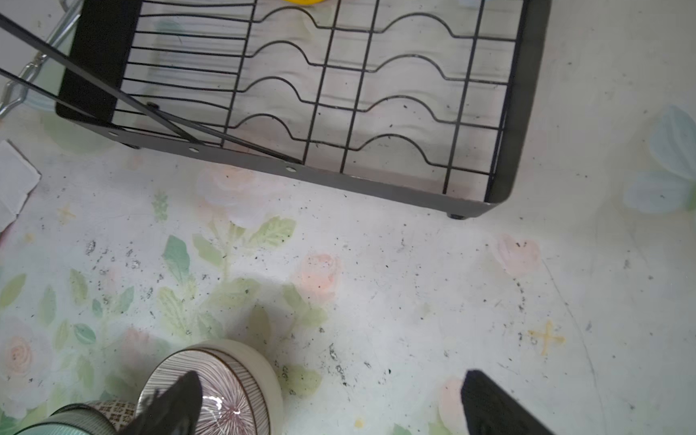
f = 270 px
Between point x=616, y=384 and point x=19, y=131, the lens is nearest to point x=616, y=384.
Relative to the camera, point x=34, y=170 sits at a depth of 33cm.
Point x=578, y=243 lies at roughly 23cm from the camera.
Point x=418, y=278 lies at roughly 25cm from the camera.
